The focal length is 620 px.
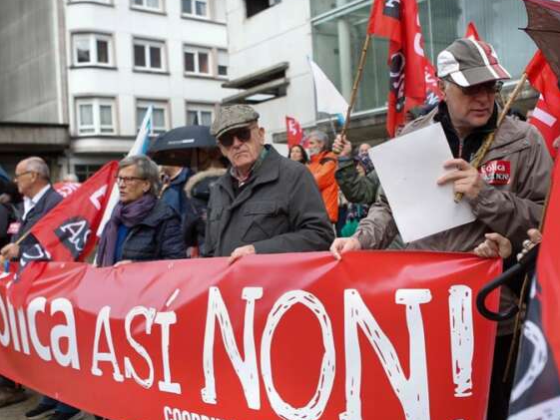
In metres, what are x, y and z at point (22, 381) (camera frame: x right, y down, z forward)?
(-1.83, 1.22, 4.38)

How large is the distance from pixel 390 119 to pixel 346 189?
1008 millimetres

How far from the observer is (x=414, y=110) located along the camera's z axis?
5.77 metres

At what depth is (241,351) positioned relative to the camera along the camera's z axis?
2.84 metres

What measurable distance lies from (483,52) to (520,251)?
73cm

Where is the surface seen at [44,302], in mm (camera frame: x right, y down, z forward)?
(-1553, 612, 4074)

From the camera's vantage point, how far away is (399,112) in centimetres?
496

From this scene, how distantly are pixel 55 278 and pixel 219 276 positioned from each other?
1624 millimetres

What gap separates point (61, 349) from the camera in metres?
3.91

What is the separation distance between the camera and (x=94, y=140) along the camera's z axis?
2992 centimetres

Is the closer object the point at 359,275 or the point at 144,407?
the point at 359,275

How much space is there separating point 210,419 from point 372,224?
1219mm

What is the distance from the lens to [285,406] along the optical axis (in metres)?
2.65

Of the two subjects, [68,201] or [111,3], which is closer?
[68,201]

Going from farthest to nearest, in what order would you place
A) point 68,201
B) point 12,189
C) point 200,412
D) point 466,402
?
1. point 12,189
2. point 68,201
3. point 200,412
4. point 466,402

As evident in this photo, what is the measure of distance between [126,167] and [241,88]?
61.3 ft

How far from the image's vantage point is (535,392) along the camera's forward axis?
1.29m

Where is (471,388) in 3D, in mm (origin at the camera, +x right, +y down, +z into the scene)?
(662, 617, 2142)

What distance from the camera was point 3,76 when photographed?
34.0m

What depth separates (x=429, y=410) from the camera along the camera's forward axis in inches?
88.0

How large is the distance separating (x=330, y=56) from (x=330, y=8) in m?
1.34

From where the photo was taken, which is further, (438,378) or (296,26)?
(296,26)

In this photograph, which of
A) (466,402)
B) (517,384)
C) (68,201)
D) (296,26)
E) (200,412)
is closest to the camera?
(517,384)
